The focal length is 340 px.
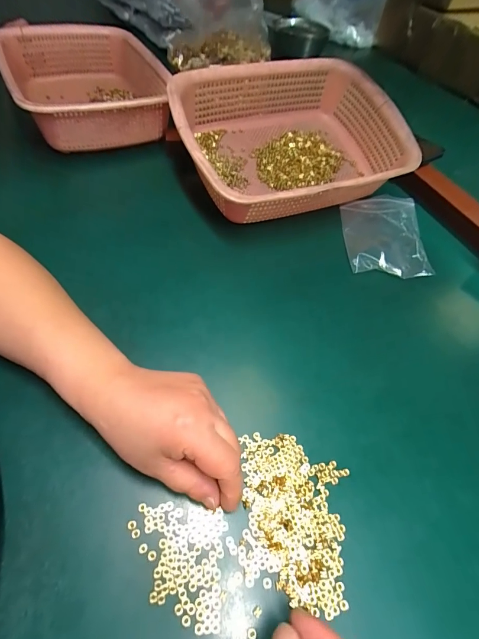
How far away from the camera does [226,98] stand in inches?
18.50

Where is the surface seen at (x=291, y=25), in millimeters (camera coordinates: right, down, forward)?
(115, -650, 748)

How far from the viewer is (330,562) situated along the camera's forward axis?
0.23 m

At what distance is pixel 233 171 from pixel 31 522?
432 millimetres

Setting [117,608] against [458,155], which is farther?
[458,155]

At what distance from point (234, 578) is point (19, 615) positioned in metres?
0.13

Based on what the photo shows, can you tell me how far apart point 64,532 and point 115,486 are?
39 millimetres

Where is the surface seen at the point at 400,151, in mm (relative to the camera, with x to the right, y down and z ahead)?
(221, -231, 464)

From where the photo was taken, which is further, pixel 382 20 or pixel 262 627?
pixel 382 20

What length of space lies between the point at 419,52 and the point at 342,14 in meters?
0.28

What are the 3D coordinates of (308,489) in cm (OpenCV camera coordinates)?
(5.3, 12.9, 25.6)

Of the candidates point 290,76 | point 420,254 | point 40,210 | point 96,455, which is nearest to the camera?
point 96,455

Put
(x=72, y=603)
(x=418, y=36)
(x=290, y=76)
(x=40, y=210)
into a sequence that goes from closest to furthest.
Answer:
(x=72, y=603) < (x=290, y=76) < (x=40, y=210) < (x=418, y=36)

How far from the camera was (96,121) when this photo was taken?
17.72 inches

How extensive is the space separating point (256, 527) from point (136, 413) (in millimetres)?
117

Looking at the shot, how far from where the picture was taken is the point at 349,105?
0.51m

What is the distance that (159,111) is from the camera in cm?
48.9

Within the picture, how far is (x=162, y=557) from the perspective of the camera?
224 mm

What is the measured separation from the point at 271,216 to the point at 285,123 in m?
0.20

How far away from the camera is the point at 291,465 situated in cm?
26.6

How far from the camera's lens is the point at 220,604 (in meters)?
0.21

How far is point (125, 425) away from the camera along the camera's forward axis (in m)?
0.22

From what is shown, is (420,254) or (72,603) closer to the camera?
(72,603)
